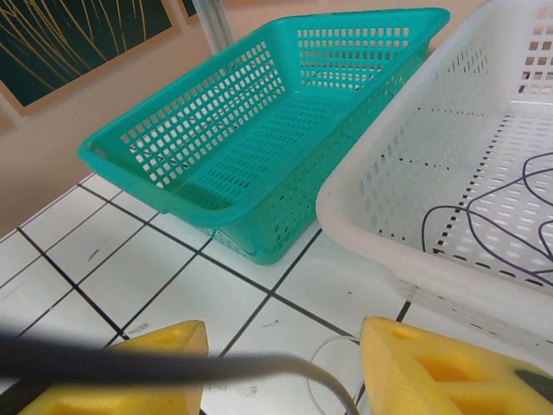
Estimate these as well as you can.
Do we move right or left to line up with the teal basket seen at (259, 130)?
left
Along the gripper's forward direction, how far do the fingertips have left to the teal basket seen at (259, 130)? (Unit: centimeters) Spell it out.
forty-two centimetres
